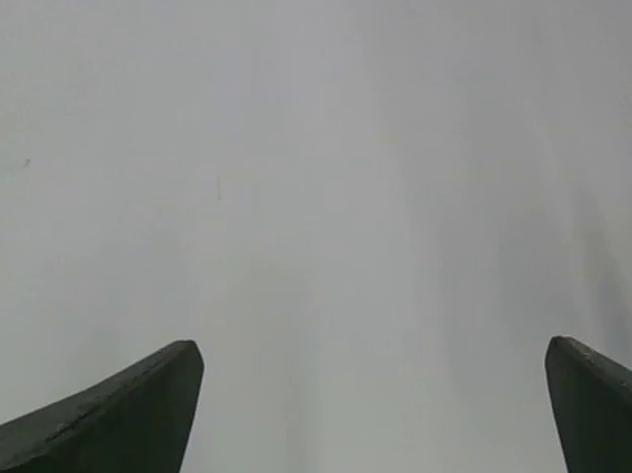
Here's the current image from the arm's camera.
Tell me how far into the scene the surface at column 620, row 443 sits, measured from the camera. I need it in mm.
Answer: 98
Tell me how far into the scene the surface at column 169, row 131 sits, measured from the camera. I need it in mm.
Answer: 496
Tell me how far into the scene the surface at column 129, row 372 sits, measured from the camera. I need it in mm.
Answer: 120
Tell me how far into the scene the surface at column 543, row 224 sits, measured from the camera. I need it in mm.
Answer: 510
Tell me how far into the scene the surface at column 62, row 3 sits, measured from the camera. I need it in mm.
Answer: 544
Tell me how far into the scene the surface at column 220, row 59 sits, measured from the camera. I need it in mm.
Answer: 541
